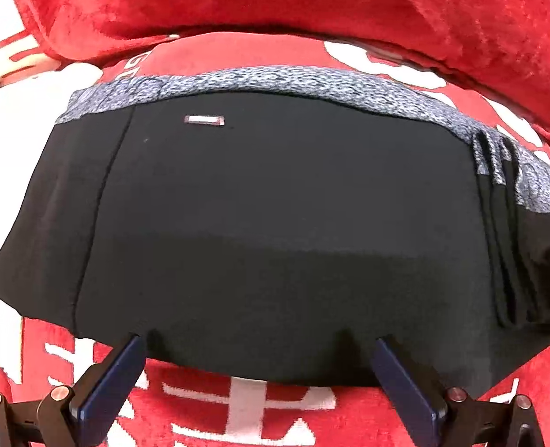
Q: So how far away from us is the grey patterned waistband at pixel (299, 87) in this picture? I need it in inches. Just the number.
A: 6.1
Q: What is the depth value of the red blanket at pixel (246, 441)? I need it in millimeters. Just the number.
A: 119
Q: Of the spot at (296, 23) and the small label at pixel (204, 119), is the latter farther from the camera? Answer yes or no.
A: no
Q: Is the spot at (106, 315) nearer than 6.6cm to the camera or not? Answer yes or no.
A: no
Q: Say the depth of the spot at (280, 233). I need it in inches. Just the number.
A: 5.3
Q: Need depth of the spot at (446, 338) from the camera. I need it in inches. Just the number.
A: 4.9
